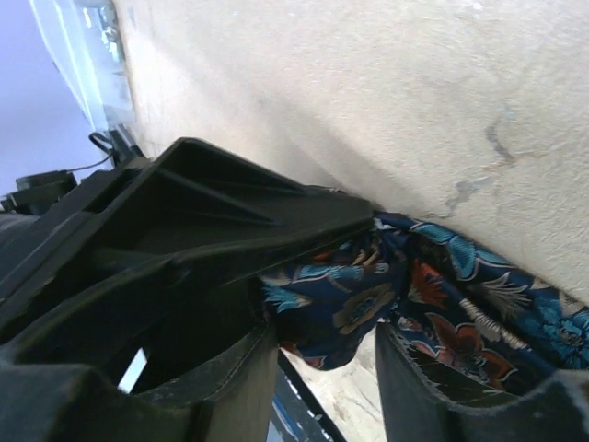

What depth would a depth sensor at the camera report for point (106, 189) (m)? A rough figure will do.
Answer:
0.14 m
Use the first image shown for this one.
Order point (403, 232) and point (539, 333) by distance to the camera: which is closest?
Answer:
point (539, 333)
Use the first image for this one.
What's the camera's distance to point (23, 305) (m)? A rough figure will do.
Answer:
0.10 m
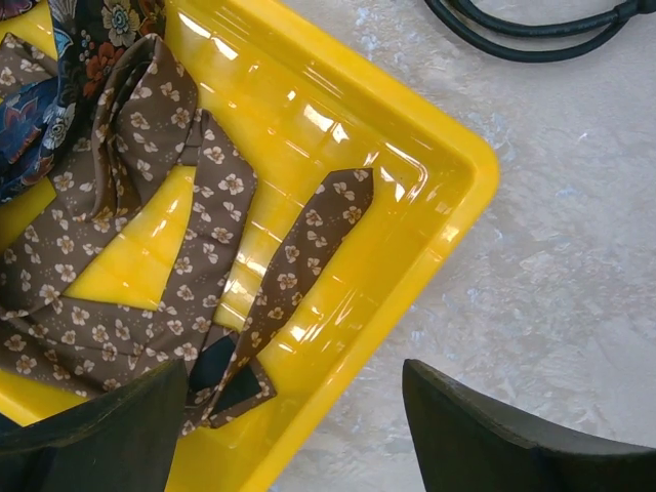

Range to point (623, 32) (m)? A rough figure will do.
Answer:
0.24 m
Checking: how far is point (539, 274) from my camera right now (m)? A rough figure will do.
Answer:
0.26 m
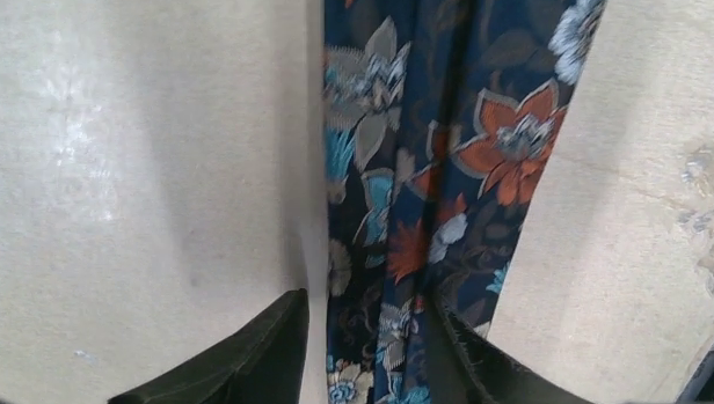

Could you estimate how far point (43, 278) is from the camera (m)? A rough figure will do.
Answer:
0.14 m
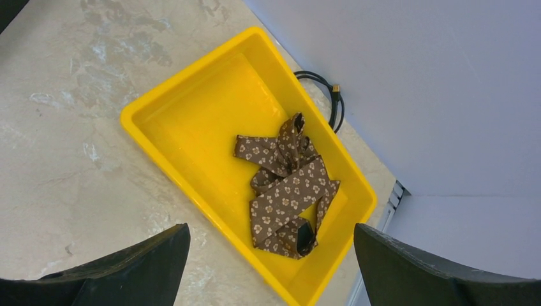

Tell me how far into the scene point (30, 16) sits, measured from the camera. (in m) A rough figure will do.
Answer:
0.32 m
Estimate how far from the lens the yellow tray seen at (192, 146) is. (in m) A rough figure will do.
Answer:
0.40 m
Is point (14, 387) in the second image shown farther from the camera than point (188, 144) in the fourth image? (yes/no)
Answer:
no
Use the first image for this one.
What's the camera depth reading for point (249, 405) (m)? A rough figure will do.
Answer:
0.09 m
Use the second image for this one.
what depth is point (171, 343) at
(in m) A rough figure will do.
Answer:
0.27 m
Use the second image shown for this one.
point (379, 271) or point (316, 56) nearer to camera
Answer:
point (316, 56)
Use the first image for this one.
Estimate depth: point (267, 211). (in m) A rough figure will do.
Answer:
0.15 m
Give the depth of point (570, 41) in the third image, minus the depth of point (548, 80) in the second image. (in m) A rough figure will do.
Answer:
-0.13 m
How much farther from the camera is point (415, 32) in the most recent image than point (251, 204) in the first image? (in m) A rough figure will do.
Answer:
0.24 m
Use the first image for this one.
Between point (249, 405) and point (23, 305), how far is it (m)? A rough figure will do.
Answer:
0.06 m
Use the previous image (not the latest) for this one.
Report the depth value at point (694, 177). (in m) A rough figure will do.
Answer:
0.15 m
